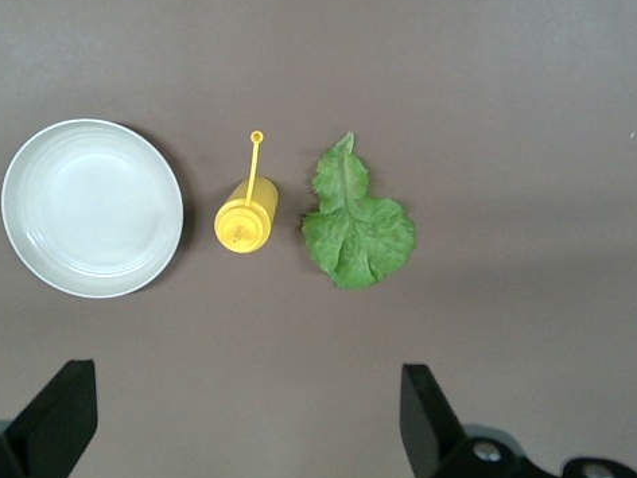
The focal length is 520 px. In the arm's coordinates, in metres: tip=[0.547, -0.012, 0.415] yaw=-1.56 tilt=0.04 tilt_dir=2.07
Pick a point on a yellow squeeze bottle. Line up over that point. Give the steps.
Yellow squeeze bottle: pixel (244, 218)
Where the gripper would land: (286, 190)
Gap right in the image ≈ -0.031 m
Gap up in the image ≈ -0.002 m
Image right, in the arm's axes = (cos(yaw), sin(yaw)) = (cos(-1.56), sin(-1.56)) = (0.011, -1.000)
Image up, in the arm's axes = (-sin(yaw), cos(yaw)) = (1.000, 0.011)
Move = gap right · image right + gap up · image up = -0.031 · (0.011, -1.000) + (-0.002) · (1.000, 0.011) = (-0.002, 0.031) m
Goal = tip + move = (0.547, -0.012) + (-0.002, 0.031) = (0.545, 0.019) m
Distance to move = √((-0.002)² + 0.031²) = 0.031 m
Already lined up (within 0.02 m)? 0.031 ≥ 0.02, so no
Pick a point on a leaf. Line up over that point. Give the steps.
Leaf: pixel (360, 237)
Where the gripper would land: (286, 190)
Gap right in the image ≈ 0.080 m
Gap up in the image ≈ -0.052 m
Image right, in the arm's axes = (cos(yaw), sin(yaw)) = (cos(-1.56), sin(-1.56)) = (0.011, -1.000)
Image up, in the arm's axes = (-sin(yaw), cos(yaw)) = (1.000, 0.011)
Move = gap right · image right + gap up · image up = 0.080 · (0.011, -1.000) + (-0.052) · (1.000, 0.011) = (-0.051, -0.081) m
Goal = tip + move = (0.547, -0.012) + (-0.051, -0.081) = (0.496, -0.093) m
Distance to move = √((-0.051)² + (-0.081)²) = 0.096 m
Already lined up (within 0.02 m)? 0.096 ≥ 0.02, so no
